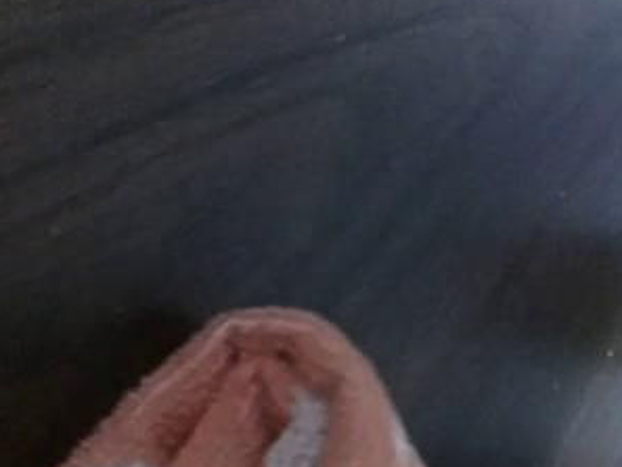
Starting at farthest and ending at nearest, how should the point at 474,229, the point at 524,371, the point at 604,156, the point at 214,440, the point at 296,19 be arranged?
1. the point at 604,156
2. the point at 524,371
3. the point at 474,229
4. the point at 296,19
5. the point at 214,440

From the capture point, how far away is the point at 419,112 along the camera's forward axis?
14.1cm

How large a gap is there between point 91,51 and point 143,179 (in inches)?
0.70

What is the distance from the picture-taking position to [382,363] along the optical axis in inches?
5.18

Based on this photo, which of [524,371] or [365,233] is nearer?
[365,233]

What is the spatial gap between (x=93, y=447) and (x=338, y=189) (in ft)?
0.20

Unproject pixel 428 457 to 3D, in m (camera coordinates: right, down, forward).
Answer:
(0.025, 0.048, 0.145)

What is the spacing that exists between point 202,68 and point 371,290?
53 mm

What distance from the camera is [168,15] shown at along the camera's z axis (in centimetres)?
9.2

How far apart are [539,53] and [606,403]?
0.476ft

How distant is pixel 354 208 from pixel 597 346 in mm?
160

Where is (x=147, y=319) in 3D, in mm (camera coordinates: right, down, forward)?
(-21, 11, 90)

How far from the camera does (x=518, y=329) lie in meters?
0.18

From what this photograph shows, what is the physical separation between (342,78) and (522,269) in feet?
0.29

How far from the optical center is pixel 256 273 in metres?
0.11

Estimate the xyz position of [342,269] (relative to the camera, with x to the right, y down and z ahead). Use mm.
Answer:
(5, 6, 122)

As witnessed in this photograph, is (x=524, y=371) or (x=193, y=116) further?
(x=524, y=371)

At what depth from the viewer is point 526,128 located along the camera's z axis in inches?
7.22

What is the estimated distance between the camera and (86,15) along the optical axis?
0.269 feet

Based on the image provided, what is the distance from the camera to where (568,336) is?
21.3 centimetres

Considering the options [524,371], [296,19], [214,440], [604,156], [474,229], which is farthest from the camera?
[604,156]

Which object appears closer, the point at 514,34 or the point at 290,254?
the point at 290,254

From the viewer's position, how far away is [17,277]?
2.99 inches
